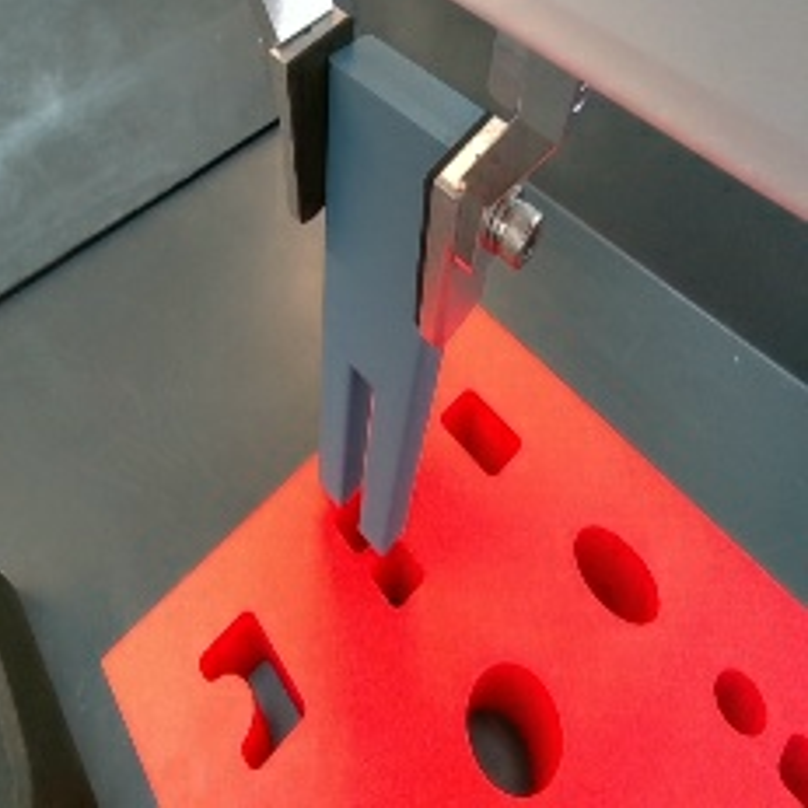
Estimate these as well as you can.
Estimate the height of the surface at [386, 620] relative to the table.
5.0 cm
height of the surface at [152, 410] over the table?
0.0 cm
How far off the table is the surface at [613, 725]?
5.0 cm
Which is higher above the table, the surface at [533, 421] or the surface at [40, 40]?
The surface at [40, 40]
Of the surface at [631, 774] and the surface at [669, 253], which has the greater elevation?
The surface at [631, 774]
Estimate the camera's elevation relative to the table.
27.4 cm
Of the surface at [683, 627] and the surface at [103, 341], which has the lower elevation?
The surface at [103, 341]
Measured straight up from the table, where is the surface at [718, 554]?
5.0 cm
